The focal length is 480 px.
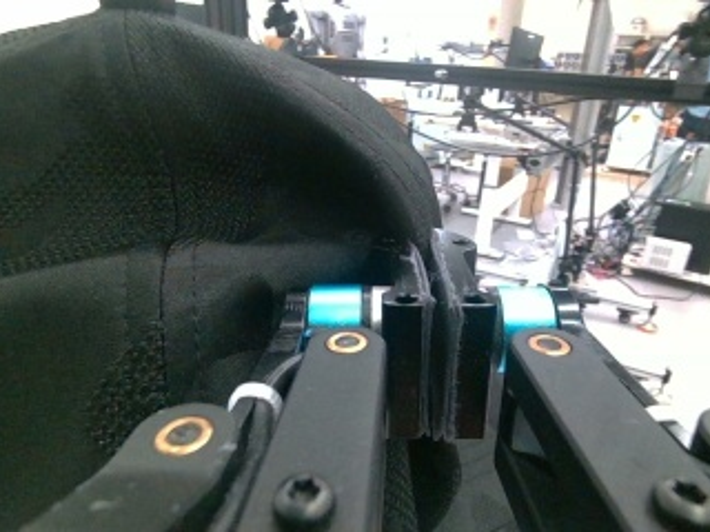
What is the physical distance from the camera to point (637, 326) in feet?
7.304

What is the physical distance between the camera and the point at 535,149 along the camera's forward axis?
1495 mm

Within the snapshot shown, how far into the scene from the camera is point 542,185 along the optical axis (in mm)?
3221

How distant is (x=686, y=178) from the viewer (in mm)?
2768

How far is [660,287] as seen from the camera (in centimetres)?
266.4

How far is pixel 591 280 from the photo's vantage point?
8.466 ft

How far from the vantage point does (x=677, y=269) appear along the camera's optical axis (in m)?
2.616

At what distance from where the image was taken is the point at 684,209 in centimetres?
256.9

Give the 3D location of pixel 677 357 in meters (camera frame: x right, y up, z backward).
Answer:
(1.395, -0.398, -2.004)

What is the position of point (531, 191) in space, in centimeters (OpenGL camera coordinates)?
(121.6, 51.3, -326.2)

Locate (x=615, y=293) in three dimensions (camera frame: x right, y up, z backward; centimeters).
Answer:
(135.9, -14.4, -244.1)

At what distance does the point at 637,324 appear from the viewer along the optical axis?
7.333 feet
